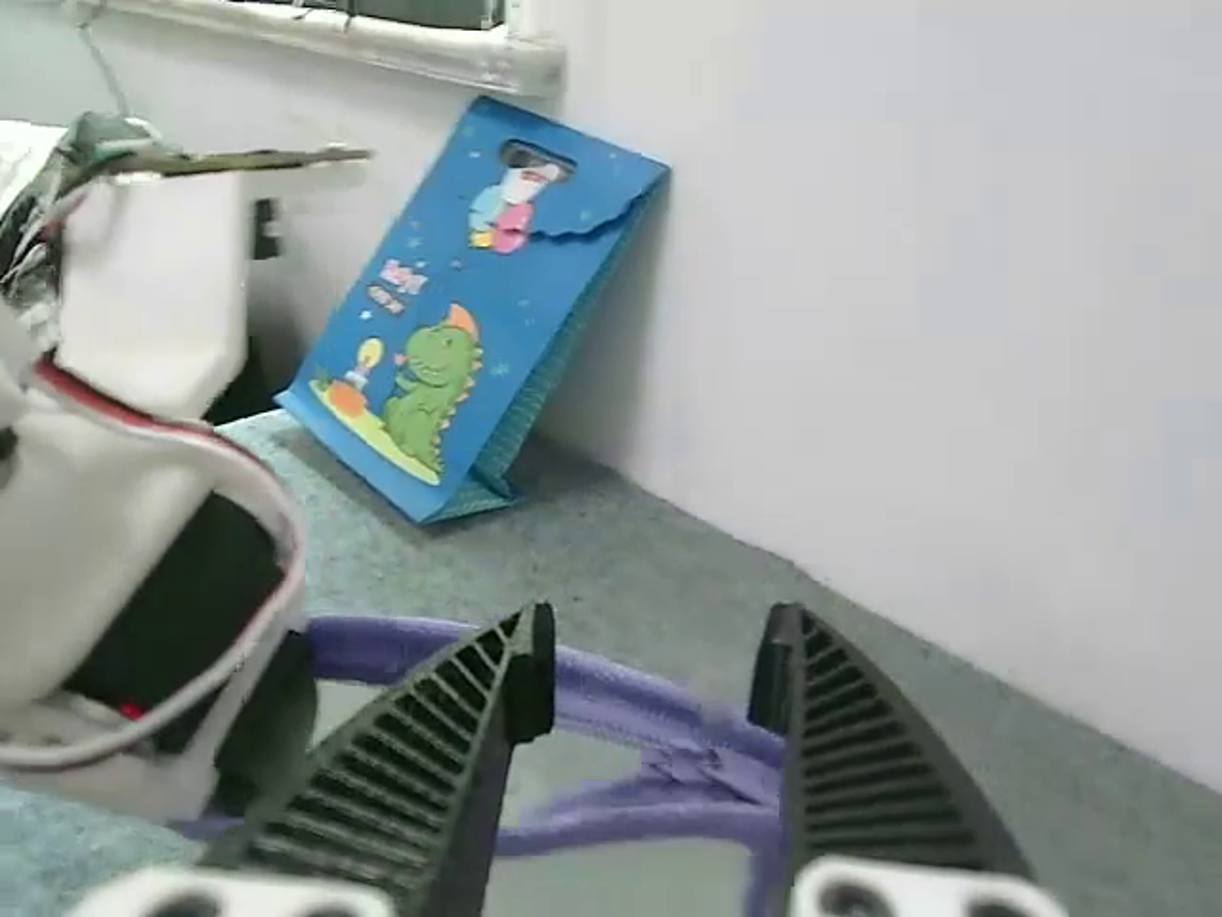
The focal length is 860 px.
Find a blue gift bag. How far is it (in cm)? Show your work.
Position in the image: (480, 308)
Opposite edges: (374, 488), (557, 122)
Span in the image = √((557 - 374)² + (488 - 122)²) = 409 px
Real span ≈ 28.7 cm
Depth = focal length × real span / span in the image = 860 × 28.7 / 409 = 60.3 cm
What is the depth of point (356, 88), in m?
0.80
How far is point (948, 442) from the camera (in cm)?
45.6
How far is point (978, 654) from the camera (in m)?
0.47
